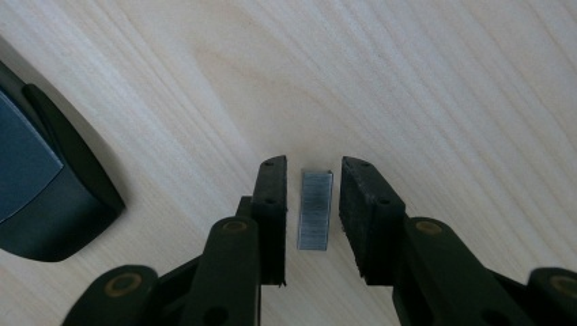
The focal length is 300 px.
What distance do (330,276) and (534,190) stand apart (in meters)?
0.102

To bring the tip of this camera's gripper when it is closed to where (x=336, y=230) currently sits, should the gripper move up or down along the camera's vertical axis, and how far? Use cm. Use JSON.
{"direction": "down", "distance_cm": 2.5}

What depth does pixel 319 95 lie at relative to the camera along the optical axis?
127 millimetres

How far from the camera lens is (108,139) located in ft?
0.420

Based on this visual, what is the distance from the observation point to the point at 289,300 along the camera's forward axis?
141mm

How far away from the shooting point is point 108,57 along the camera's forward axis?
123 mm

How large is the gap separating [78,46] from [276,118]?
3.45 inches

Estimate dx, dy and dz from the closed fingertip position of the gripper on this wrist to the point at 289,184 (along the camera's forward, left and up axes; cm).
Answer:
(2.0, 0.8, -0.3)

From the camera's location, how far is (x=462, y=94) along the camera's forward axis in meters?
0.127

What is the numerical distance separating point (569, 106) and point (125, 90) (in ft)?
0.632

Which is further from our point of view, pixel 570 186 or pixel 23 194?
pixel 570 186

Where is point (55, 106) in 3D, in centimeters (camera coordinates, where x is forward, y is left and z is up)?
(12.2, 9.7, 2.3)

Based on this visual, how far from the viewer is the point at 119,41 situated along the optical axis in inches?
4.80

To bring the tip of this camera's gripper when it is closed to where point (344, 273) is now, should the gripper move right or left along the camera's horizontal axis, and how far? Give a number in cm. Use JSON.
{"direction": "right", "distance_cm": 1.8}

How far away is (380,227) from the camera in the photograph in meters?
0.073

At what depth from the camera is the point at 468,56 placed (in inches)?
4.92

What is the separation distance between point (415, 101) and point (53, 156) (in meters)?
0.148

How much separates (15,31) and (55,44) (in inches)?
0.62

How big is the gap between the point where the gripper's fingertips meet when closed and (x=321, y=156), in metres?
0.021

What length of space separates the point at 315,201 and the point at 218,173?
44 millimetres

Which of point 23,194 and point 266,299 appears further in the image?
point 266,299

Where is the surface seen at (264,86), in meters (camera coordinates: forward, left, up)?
(0.126, 0.010, 0.032)

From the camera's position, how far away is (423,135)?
0.130 m

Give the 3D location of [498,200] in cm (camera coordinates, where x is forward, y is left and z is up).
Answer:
(13.5, -9.7, -1.7)
